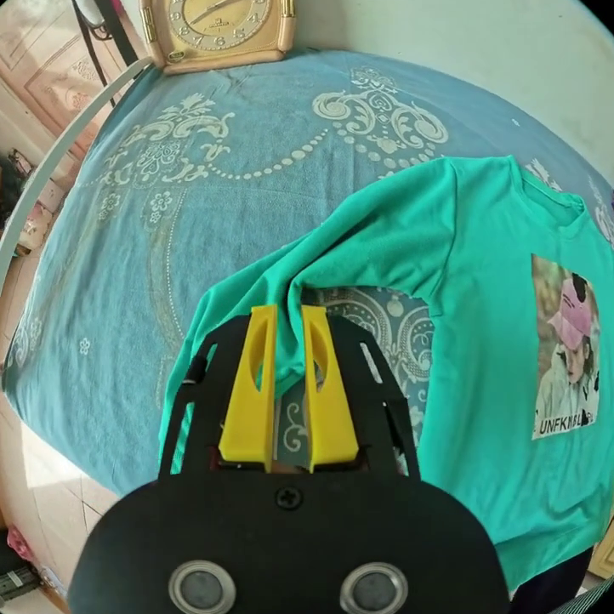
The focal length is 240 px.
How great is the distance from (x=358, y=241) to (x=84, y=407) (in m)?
0.615

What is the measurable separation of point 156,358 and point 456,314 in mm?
517

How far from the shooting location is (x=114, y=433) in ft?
1.045

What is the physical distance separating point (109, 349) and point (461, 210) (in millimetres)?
750

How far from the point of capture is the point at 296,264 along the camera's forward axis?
339 mm

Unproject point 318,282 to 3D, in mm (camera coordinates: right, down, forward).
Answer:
(16, -34, 339)

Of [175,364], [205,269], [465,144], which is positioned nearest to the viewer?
[175,364]

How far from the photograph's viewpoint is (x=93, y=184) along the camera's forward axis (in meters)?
0.457

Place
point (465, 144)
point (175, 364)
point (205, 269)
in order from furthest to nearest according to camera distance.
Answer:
point (465, 144), point (205, 269), point (175, 364)

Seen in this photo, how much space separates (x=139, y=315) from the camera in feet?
1.236

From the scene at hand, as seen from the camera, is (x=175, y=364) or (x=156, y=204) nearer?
(x=175, y=364)

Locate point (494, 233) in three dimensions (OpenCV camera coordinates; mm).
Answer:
(406, -161, 415)

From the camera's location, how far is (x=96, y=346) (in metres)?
0.359

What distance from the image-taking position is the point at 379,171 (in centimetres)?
45.5

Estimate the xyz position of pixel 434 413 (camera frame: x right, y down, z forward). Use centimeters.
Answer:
(20.3, 16.4, 32.6)

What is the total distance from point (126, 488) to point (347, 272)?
1.863 ft

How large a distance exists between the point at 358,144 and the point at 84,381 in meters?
0.785

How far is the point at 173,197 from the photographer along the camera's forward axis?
44.3 cm

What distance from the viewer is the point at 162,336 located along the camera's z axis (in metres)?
0.368

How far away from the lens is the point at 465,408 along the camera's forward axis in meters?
0.329

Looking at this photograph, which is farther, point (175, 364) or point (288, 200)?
point (288, 200)

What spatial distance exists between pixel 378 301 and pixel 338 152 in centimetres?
34.3
